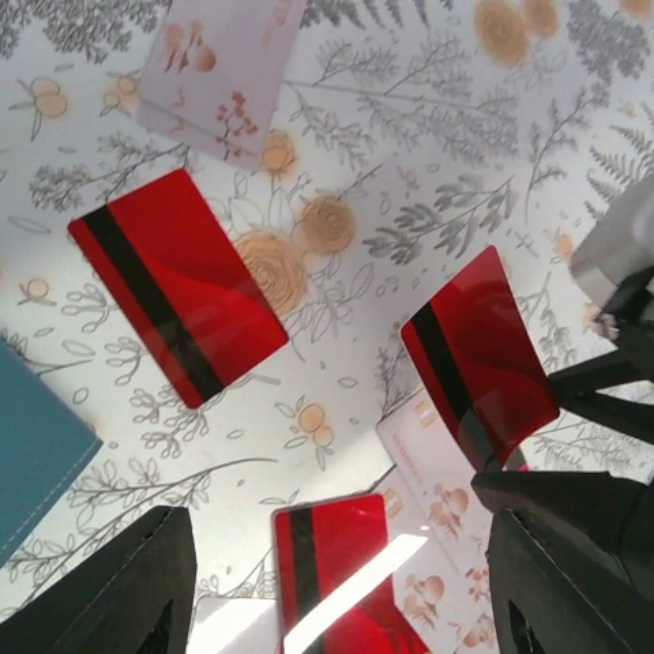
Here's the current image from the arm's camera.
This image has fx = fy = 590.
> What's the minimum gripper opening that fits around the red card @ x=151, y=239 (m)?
0.051 m
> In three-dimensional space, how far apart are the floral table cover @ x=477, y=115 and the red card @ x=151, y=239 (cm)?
19.6 cm
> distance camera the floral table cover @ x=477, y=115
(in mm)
326 mm
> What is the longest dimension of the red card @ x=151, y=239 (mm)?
84 mm
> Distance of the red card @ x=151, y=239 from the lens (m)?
0.233 m
